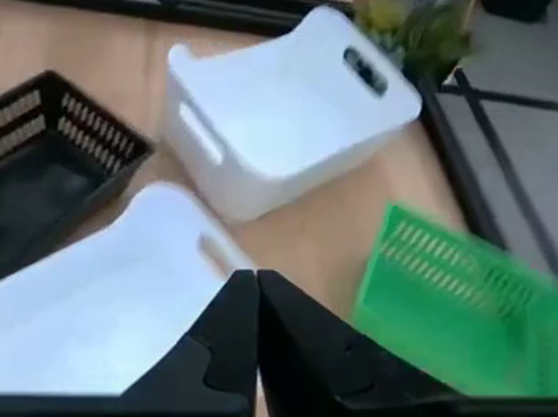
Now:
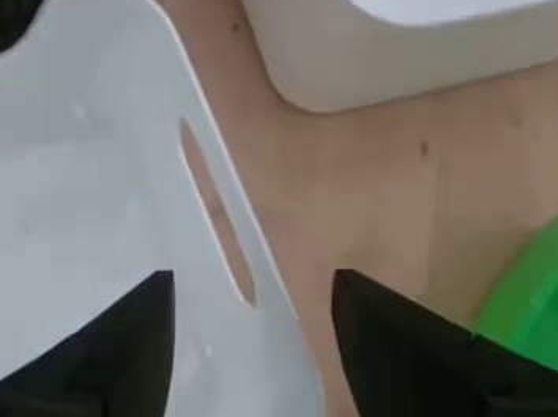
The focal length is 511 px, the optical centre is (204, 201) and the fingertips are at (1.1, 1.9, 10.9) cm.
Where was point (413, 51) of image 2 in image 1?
[289, 184]
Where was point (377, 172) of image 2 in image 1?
[283, 245]
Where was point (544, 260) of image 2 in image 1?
[363, 264]
